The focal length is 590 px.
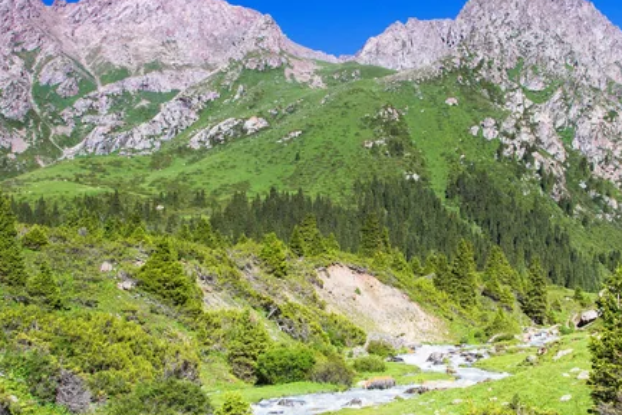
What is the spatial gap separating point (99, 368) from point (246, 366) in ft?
46.4

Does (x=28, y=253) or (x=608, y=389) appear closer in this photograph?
(x=608, y=389)

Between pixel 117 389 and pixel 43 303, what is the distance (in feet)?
43.9

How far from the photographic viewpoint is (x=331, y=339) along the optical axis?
7291 cm

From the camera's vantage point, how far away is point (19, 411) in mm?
34039

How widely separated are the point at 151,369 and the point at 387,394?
18310 mm

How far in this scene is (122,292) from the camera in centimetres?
5607

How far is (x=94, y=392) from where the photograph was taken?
37.7 meters

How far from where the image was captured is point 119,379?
39050 mm

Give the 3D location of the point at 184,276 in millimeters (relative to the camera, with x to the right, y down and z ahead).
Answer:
(-12669, 6956, 59750)

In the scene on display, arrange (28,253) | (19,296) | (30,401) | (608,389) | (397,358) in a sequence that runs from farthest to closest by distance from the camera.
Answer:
(397,358) → (28,253) → (19,296) → (30,401) → (608,389)

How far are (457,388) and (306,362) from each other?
1502 cm

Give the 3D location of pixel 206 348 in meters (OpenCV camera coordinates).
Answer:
(-9.14, 12.32, 51.76)

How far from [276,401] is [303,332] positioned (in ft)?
73.5

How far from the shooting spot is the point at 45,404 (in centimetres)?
3595

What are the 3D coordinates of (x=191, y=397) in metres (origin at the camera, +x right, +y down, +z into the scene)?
(-7.52, 12.01, 37.44)

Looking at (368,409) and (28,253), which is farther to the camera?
(28,253)

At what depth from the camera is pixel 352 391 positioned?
49.6 m

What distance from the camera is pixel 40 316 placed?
140 ft

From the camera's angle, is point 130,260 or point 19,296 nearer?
point 19,296

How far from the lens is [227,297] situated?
219 feet

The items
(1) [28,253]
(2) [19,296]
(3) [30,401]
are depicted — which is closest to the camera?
(3) [30,401]

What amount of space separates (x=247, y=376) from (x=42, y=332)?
17450mm
